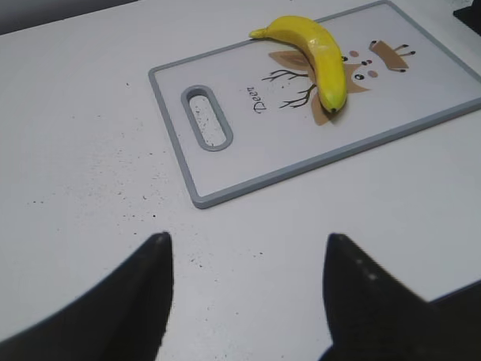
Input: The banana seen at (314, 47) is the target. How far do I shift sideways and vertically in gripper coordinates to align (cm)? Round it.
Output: It's 8 cm right and 4 cm up.
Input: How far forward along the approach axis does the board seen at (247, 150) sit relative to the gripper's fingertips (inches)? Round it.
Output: 11 in in the pointing direction.
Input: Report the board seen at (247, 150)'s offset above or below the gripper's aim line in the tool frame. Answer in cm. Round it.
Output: The gripper should go 6 cm down.
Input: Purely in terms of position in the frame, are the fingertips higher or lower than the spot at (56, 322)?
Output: The fingertips are higher in the frame.
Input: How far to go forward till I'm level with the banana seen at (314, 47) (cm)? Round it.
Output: Looks like 37 cm.
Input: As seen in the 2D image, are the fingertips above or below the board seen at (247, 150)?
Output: The fingertips appear below the board seen at (247, 150) in the 2D image.
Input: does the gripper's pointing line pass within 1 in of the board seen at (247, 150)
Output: no
